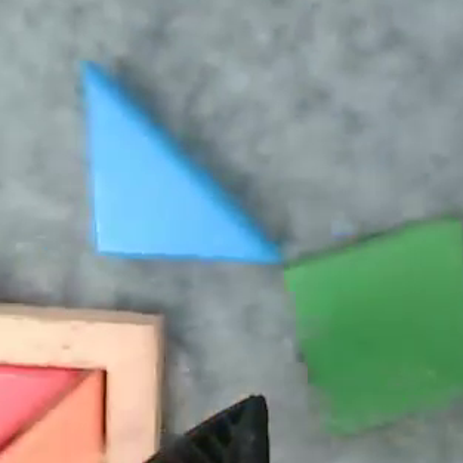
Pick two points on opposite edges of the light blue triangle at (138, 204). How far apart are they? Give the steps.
Actual size: about 2.6 cm
Edges: (96, 247), (187, 156)
Size in the image = sqrt((187 - 96)^2 + (247 - 156)^2) = 129 px
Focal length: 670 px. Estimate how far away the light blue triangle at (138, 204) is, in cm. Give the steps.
Distance from the camera = focal length * actual size / size in the image = 670 * 2.6 / 129 = 13.5 cm
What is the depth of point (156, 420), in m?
0.141
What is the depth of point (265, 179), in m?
0.139
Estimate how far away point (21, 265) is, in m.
0.139
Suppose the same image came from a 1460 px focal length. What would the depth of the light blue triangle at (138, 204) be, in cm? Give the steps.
Distance from the camera = focal length * actual size / size in the image = 1460 * 2.6 / 129 = 29.4 cm
